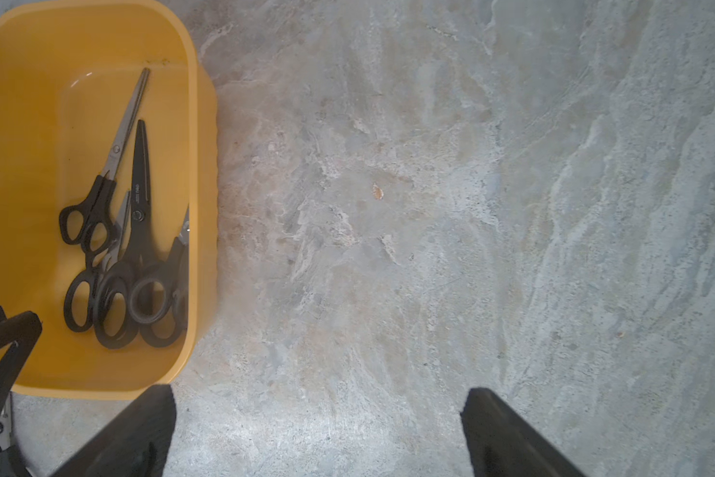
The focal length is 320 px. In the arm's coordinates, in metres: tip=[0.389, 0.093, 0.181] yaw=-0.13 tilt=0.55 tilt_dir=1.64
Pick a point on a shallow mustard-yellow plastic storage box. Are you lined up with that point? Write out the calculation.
Shallow mustard-yellow plastic storage box: at (60, 57)
Spot straight below the gripper: (343, 299)
Gap right in the image ≈ -0.226 m
Gap up in the image ≈ 0.179 m
Image right, in the arm's axes = (cos(yaw), sin(yaw)) = (cos(-0.13), sin(-0.13)) = (0.992, -0.130)
Image up, in the arm's axes = (-sin(yaw), cos(yaw)) = (0.130, 0.992)
Move = gap right × image right + gap up × image up = -0.226 × (0.992, -0.130) + 0.179 × (0.130, 0.992) = (-0.201, 0.207) m
Goal = tip + move = (0.389, 0.093) + (-0.201, 0.207) = (0.188, 0.300) m
Length of the move = √((-0.201)² + 0.207²) = 0.289 m
Lined up (within 0.02 m)? 0.289 ≥ 0.02, so no
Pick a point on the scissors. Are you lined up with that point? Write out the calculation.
Scissors: at (92, 207)
Spot straight below the gripper: (343, 299)
Gap right in the image ≈ -0.213 m
Gap up in the image ≈ 0.068 m
Image right, in the arm's axes = (cos(yaw), sin(yaw)) = (cos(-0.13), sin(-0.13)) = (0.992, -0.130)
Image up, in the arm's axes = (-sin(yaw), cos(yaw)) = (0.130, 0.992)
Move = gap right × image right + gap up × image up = -0.213 × (0.992, -0.130) + 0.068 × (0.130, 0.992) = (-0.202, 0.095) m
Goal = tip + move = (0.389, 0.093) + (-0.202, 0.095) = (0.187, 0.188) m
Length of the move = √((-0.202)² + 0.095²) = 0.223 m
Lined up (within 0.02 m)? 0.223 ≥ 0.02, so no
